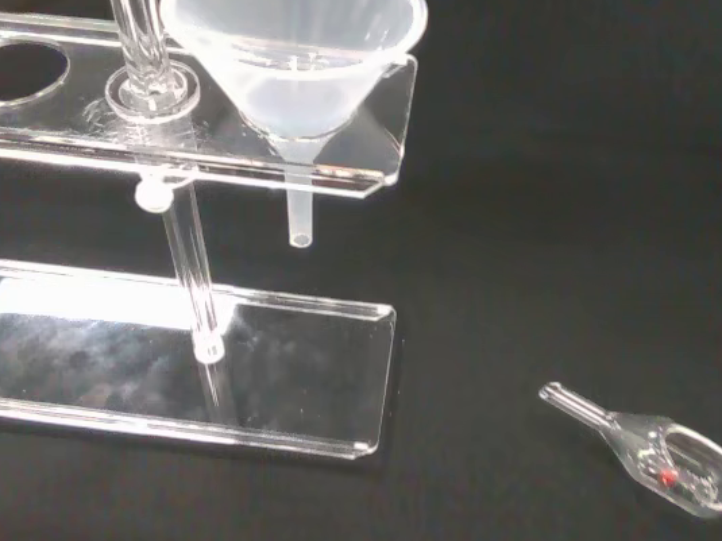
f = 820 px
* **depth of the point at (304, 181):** 0.295 m.
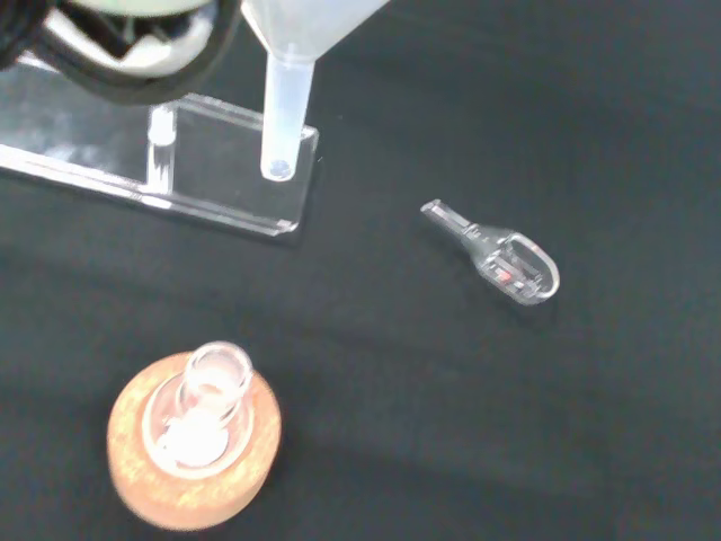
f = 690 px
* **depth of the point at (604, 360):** 0.458 m.
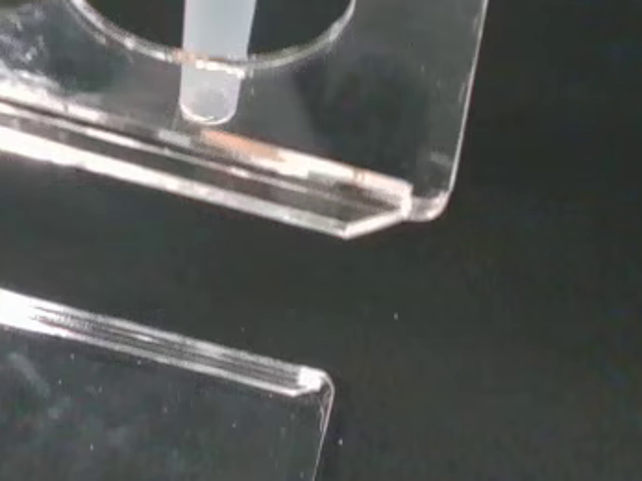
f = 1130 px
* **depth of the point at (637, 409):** 0.363 m.
